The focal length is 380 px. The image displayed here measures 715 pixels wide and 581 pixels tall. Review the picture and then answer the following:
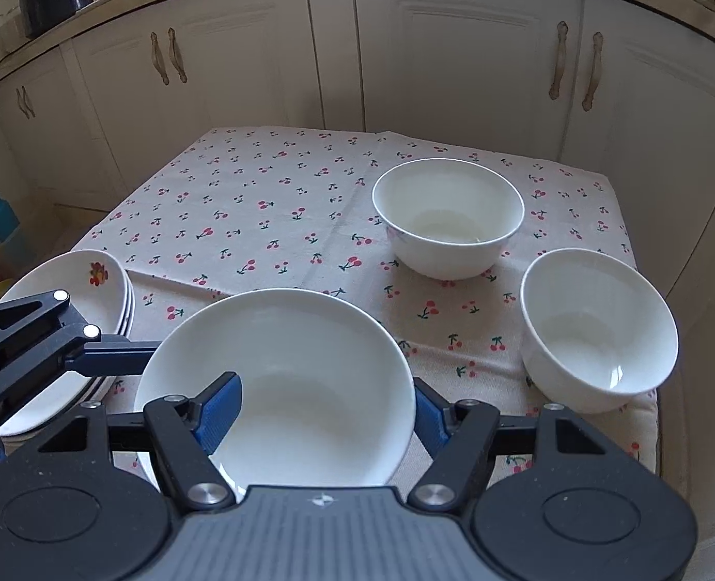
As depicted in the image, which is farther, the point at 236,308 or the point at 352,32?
the point at 352,32

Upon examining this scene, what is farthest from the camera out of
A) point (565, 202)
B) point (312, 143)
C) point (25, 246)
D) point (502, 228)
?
point (25, 246)

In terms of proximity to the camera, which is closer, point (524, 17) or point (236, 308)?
point (236, 308)

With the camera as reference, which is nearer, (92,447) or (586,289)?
(92,447)

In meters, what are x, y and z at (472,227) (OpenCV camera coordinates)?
(0.097, -0.052, 0.311)

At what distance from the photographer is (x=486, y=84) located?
56.2 cm

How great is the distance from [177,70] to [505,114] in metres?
0.704

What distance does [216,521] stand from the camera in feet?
0.157

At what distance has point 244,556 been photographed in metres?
0.042

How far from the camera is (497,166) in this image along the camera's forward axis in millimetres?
389

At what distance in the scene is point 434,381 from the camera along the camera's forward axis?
0.226m

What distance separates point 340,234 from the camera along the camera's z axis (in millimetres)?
324

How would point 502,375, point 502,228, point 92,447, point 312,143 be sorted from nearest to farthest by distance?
1. point 92,447
2. point 502,375
3. point 502,228
4. point 312,143

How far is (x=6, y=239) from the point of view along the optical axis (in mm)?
1056

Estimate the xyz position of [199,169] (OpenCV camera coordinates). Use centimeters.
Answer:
(-19.3, -15.1, 43.0)

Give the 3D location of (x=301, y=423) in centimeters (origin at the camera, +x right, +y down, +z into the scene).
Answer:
(-2.2, 5.3, 14.6)

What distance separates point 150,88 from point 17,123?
0.894m

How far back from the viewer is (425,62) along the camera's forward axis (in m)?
0.570

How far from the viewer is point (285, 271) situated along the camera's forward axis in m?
0.299

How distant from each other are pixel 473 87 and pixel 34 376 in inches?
27.04

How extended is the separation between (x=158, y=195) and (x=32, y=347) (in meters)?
0.326

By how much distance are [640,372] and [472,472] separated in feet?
0.644

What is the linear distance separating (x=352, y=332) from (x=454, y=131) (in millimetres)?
615
